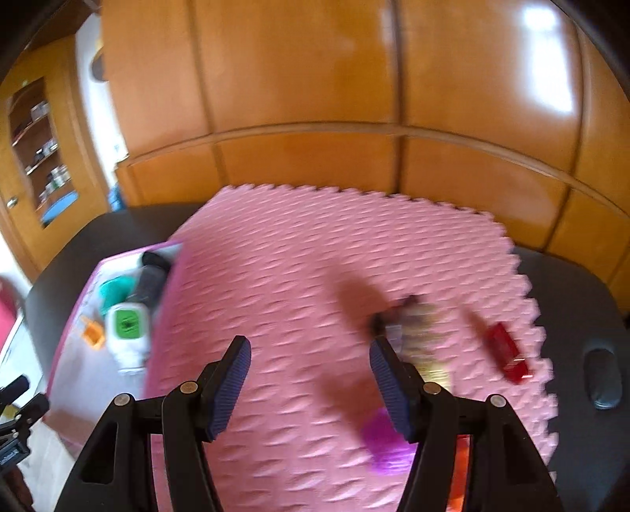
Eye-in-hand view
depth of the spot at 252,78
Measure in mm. Roughly 323 millimeters.
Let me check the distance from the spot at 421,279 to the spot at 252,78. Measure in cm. Just about 43.7 centimeters.
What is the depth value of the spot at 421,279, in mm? Roughly 269 millimeters from the viewpoint.
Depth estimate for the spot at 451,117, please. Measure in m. That's 0.282 meters.
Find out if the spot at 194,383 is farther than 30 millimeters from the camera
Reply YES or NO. YES
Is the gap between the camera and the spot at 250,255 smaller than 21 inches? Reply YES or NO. YES
